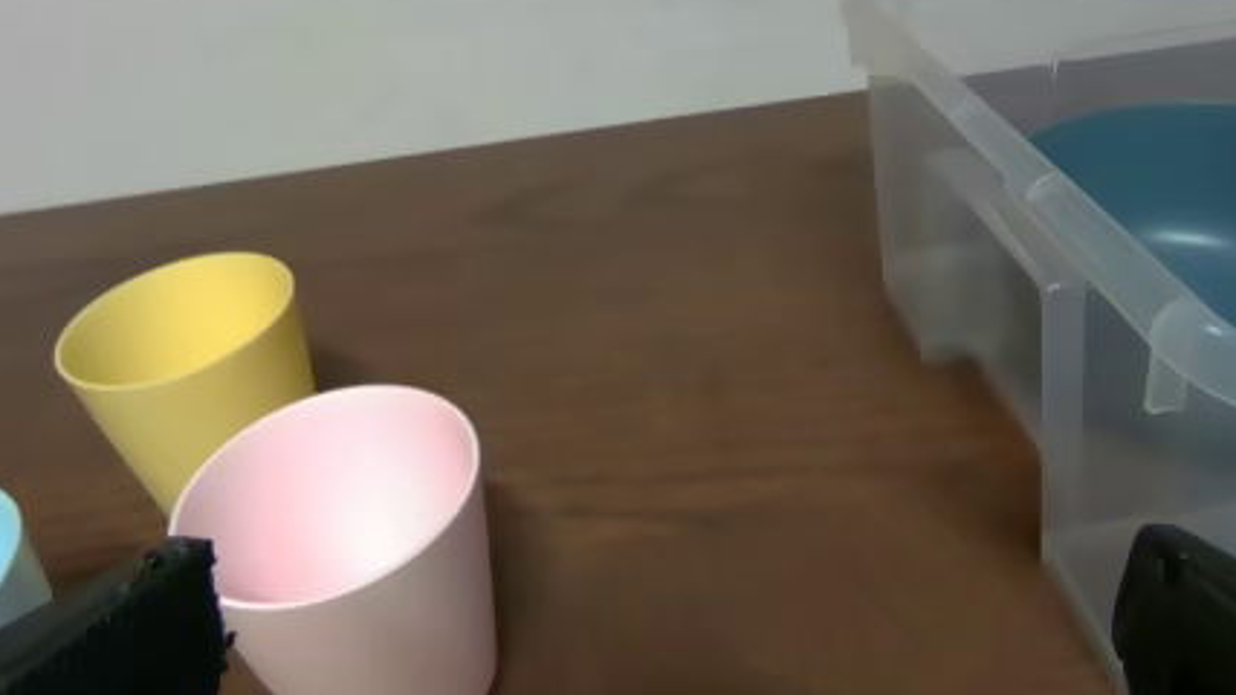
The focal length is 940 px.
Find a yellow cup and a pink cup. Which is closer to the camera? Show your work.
Yellow cup: at (183, 334), depth ~ 34.3 cm
Pink cup: at (331, 502), depth ~ 27.6 cm
Depths: 27.6 < 34.3
Answer: pink cup
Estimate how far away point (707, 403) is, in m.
0.378
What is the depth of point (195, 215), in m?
0.582
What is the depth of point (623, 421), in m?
0.375
